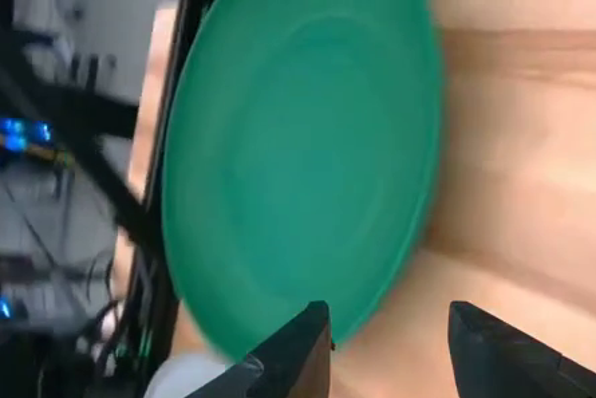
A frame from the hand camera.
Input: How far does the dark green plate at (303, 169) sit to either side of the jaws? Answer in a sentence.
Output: The left/right displacement of the dark green plate at (303, 169) relative to the tool tip is 4.5 centimetres to the left.
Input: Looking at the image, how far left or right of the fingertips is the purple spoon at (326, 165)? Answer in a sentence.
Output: I can't tell, because I don't see any purple spoon.
